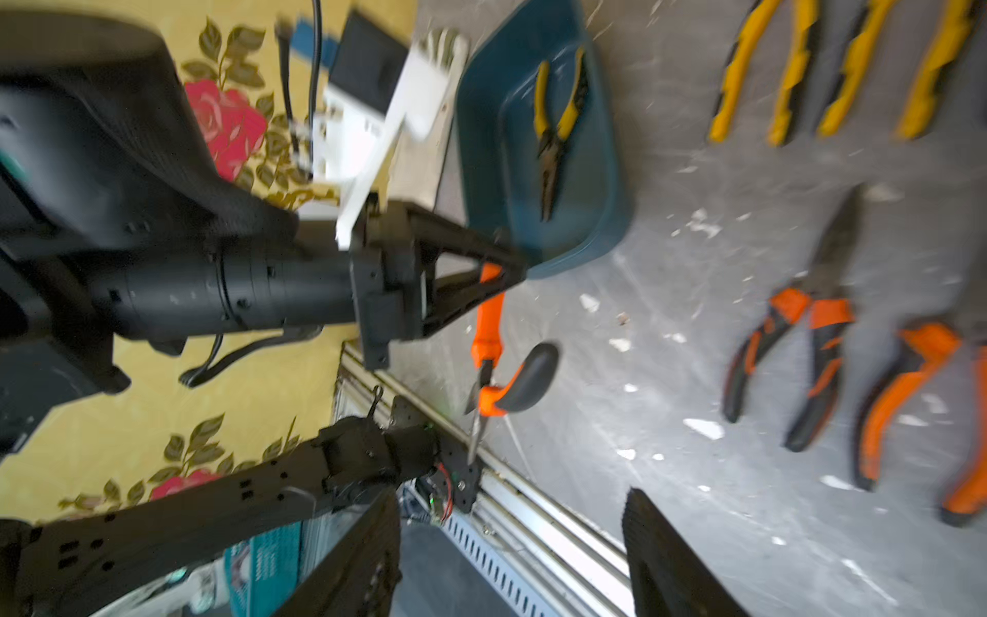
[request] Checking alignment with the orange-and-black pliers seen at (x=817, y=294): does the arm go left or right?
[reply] Right
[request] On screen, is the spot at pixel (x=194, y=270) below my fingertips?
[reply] No
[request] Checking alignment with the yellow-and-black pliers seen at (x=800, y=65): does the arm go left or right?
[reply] Right
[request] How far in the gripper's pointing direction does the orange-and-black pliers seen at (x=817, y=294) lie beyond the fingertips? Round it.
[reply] 15 centimetres
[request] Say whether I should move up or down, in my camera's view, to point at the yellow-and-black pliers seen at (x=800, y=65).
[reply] Up
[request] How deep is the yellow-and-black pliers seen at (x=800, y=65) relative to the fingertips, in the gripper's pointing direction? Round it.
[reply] 22 centimetres
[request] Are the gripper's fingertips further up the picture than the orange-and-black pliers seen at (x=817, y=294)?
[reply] No
